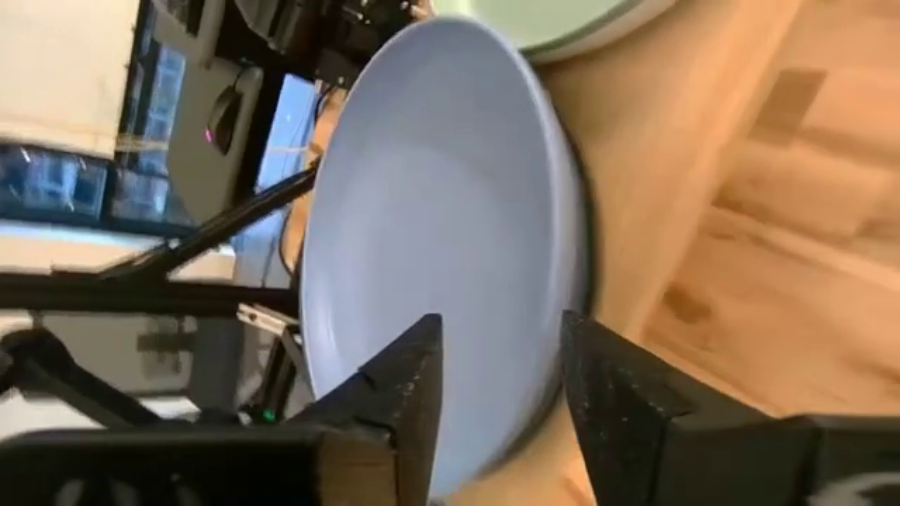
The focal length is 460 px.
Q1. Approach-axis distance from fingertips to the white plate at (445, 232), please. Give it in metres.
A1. 0.107 metres

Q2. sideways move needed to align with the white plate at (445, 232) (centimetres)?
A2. 1.8 centimetres to the left

